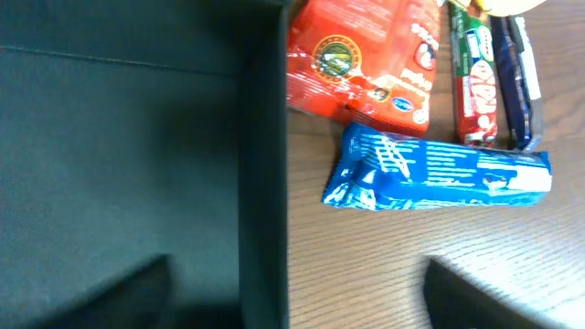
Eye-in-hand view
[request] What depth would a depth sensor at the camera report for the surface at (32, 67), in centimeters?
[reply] It's about 13.5 centimeters away.
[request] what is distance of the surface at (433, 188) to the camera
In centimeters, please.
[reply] The camera is 18.1 centimeters from the surface at (433, 188).
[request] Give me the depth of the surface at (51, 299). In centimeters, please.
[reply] The depth is 13.6 centimeters.
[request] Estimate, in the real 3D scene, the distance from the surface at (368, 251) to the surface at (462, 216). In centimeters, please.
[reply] Estimated: 9.7 centimeters.
